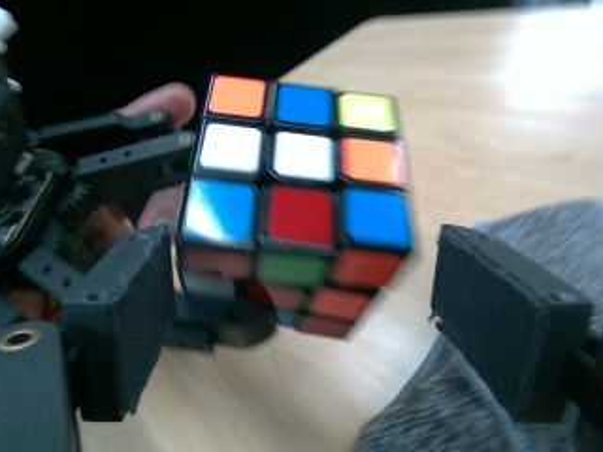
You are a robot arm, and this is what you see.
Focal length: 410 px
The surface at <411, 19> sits 0.58 m from the camera.
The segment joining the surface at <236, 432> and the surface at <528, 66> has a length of 0.39 m.
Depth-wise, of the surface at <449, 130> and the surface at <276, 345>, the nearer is the surface at <276, 345>.
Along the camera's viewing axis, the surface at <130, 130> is 0.17 m out.
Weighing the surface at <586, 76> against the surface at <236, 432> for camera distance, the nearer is the surface at <236, 432>.
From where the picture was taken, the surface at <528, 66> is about 0.38 m away.
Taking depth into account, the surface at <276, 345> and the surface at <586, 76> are 0.33 m apart.
